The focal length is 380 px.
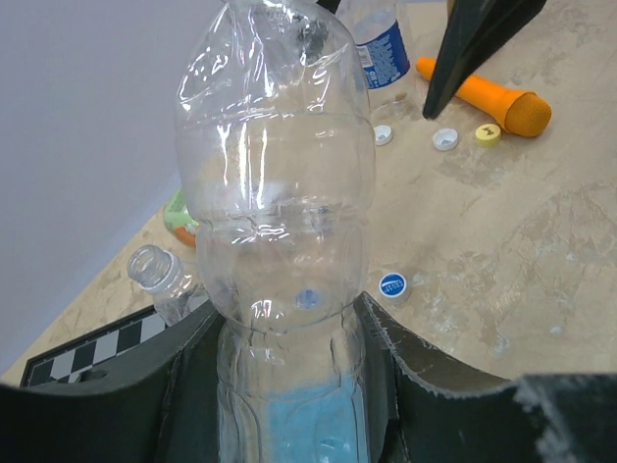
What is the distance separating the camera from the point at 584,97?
452mm

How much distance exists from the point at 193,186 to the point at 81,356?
515 millimetres

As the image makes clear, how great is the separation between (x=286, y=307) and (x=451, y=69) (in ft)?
0.513

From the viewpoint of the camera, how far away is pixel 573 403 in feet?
0.102

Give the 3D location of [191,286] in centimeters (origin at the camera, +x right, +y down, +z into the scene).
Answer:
(-8.5, 4.0, 27.8)

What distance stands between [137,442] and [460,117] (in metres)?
0.542

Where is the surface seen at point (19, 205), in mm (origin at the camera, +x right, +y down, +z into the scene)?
(-412, -37, 547)

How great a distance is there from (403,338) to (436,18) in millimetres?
747

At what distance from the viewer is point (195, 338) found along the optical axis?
9.5cm

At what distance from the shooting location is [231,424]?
0.100 m

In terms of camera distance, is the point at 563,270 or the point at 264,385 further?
the point at 563,270

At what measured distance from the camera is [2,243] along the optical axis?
0.547m

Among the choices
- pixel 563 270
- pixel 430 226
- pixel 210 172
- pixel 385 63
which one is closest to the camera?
pixel 210 172

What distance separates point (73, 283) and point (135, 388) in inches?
26.19

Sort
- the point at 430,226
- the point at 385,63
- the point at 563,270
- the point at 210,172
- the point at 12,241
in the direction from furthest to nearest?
the point at 12,241 → the point at 385,63 → the point at 430,226 → the point at 563,270 → the point at 210,172

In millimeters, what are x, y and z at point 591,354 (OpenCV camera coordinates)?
(230, 100, 302)

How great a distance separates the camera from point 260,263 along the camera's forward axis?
8.9 centimetres

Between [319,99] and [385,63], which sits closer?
[319,99]

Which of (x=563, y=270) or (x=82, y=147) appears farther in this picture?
(x=82, y=147)

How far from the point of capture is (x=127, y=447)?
0.193 ft

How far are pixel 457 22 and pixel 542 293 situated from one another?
272mm

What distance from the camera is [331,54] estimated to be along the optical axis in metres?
0.092

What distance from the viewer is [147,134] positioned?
0.643 metres
